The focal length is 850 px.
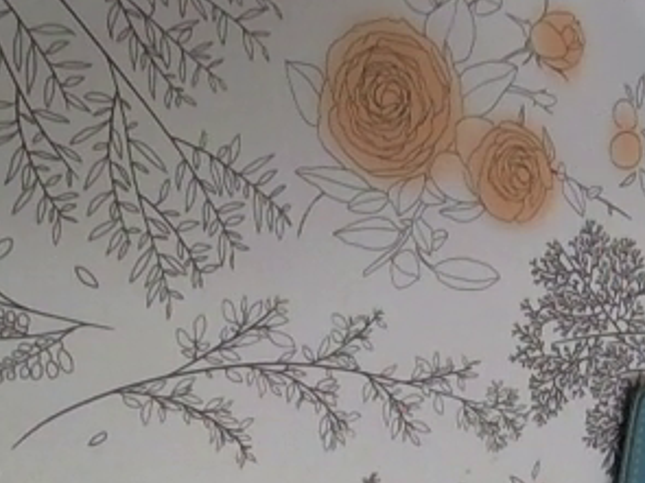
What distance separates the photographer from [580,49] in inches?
9.32

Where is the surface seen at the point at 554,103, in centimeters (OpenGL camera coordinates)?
(6.4, 3.8, -23.3)

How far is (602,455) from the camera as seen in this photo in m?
0.24

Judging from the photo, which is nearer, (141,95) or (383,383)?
(141,95)

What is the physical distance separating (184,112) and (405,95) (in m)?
0.06

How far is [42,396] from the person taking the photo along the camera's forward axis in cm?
17.2

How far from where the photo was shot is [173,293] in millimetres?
185

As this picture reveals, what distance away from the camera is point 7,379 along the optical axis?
0.17m

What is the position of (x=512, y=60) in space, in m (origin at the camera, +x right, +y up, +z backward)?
(0.051, 0.048, -0.226)

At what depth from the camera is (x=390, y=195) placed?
20.9cm

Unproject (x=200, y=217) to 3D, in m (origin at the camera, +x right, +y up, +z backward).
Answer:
(-0.027, 0.005, -0.187)

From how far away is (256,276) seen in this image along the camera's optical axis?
0.634 ft

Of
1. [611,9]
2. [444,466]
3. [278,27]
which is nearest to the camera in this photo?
[278,27]

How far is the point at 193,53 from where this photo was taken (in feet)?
0.61

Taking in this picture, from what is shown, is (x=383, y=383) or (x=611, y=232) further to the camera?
(x=611, y=232)

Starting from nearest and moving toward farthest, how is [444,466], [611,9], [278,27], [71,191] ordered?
[71,191], [278,27], [444,466], [611,9]

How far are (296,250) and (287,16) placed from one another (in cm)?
5.4

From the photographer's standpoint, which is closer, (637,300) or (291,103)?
(291,103)

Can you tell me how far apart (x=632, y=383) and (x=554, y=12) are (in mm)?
110

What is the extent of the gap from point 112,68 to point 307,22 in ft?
0.15

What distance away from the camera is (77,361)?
176mm

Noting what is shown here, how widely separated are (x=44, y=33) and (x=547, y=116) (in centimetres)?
13.1

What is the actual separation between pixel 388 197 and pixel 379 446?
61 millimetres
